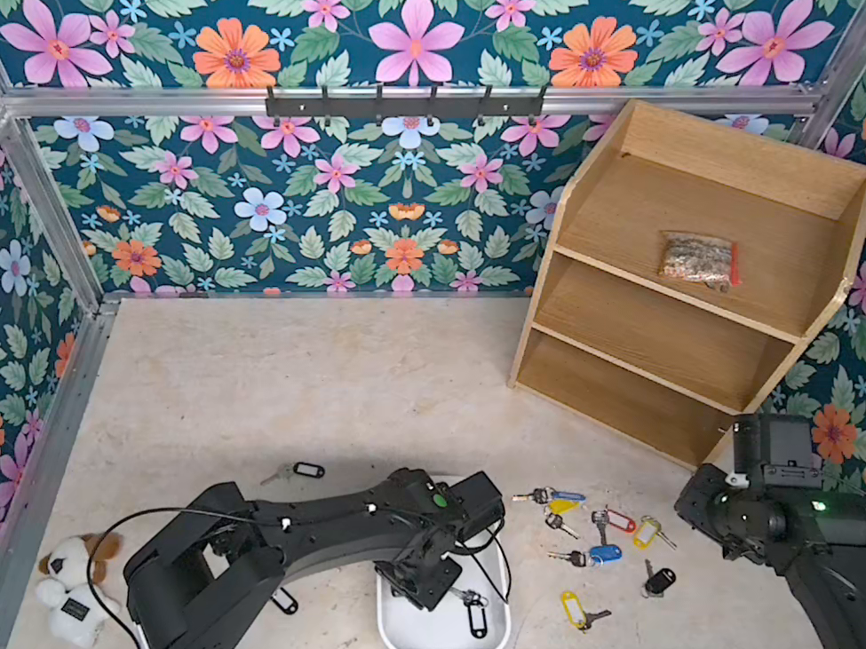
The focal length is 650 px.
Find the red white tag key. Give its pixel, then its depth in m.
(604, 518), 0.944 m
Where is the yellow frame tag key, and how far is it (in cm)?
(582, 619), 85.1 cm
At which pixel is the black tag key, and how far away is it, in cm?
(306, 470), 99.4 cm
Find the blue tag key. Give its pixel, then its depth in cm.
(610, 552), 91.2 cm
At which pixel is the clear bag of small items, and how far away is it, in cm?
(716, 263), 78.7 cm
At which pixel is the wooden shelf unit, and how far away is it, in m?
(691, 257), 0.799 m
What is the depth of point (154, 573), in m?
0.499
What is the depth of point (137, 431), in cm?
104.7
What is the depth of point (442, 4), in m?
0.863
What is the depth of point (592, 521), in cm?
94.1
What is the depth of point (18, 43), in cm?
89.6
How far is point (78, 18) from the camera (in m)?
0.874
